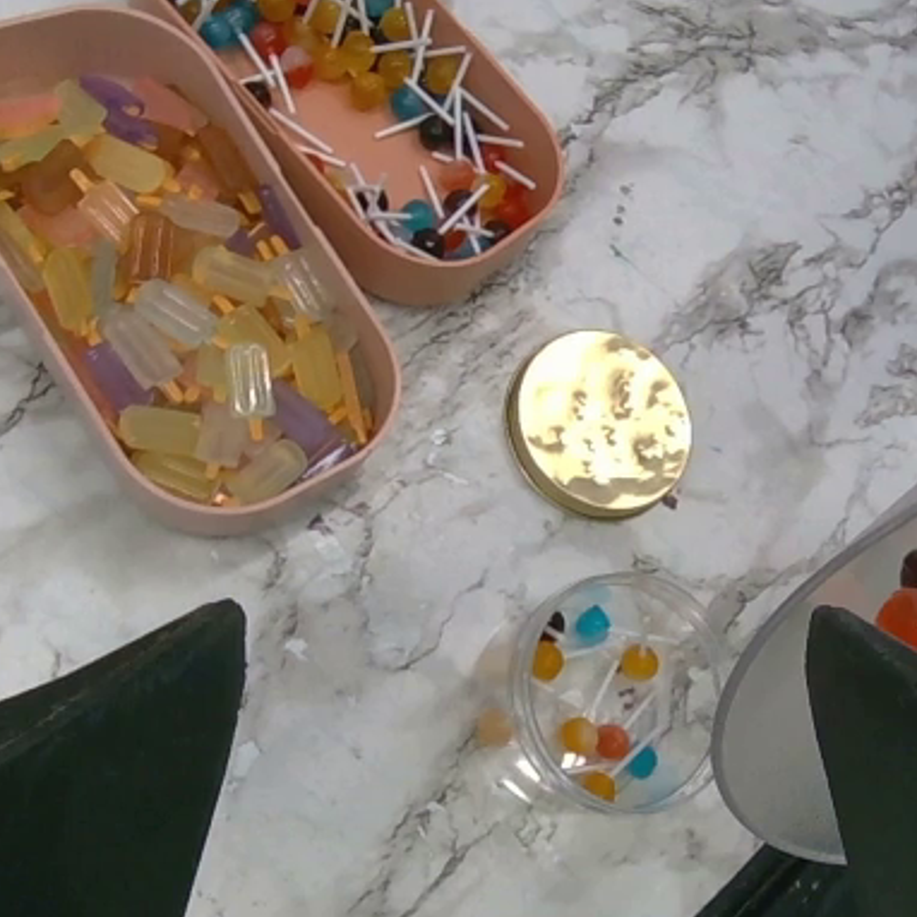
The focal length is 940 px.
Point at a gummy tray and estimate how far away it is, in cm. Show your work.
Location: (10, 58)
Opposite edges: (29, 334), (280, 177)
Size in pixels = sqrt((280 - 29)**2 + (334 - 177)**2) = 296 px
Actual size ~ 10.4 cm
Distance = focal length * actual size / size in pixels = 940 * 10.4 / 296 = 33.0 cm
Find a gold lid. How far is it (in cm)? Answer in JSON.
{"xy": [596, 414], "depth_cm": 40.4}
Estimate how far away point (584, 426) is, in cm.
40.0
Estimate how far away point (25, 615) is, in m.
0.308
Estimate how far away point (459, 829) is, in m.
0.345
